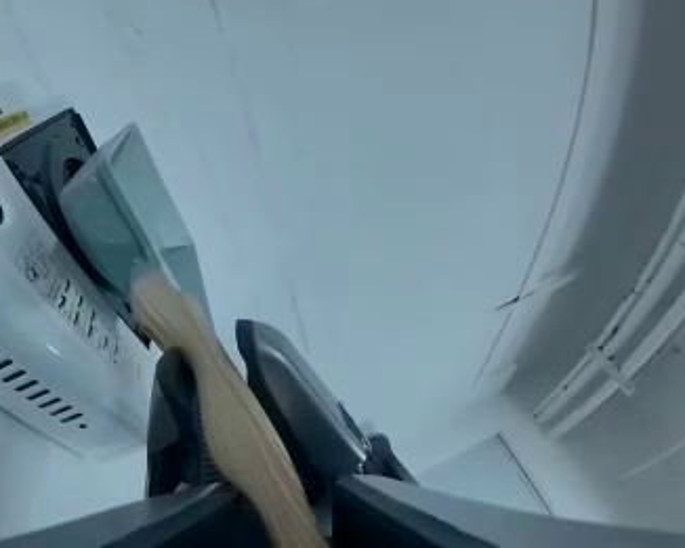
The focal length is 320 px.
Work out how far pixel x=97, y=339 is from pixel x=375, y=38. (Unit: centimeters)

Roughly 71.2 cm

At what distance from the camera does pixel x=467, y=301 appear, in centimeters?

Roughly 134.4 cm

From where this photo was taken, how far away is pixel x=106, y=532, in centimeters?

Roughly 4.1 cm

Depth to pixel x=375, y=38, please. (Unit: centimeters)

Roughly 59.7 cm

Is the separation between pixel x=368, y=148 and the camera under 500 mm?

No

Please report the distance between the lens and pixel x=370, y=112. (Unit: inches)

Roughly 27.1 in

